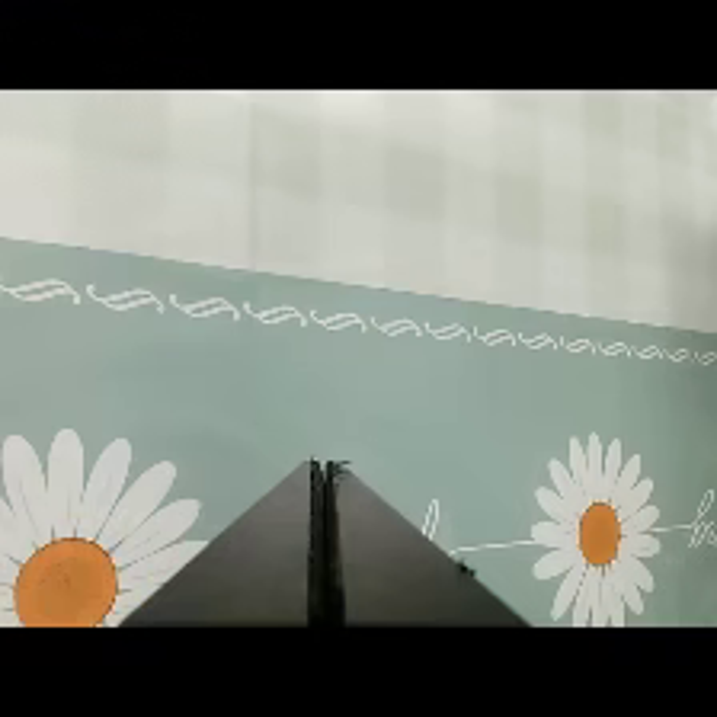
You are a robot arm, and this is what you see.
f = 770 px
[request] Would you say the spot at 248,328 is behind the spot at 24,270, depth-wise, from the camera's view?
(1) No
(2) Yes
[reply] 2
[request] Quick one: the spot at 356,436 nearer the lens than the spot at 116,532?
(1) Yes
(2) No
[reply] 2
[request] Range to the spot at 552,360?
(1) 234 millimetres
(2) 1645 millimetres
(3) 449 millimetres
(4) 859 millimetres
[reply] 3
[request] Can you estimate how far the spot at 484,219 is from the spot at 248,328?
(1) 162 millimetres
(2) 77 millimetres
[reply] 1
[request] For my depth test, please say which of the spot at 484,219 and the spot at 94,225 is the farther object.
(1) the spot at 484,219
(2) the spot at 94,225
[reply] 1
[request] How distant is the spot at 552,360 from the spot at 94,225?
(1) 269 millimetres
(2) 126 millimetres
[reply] 1
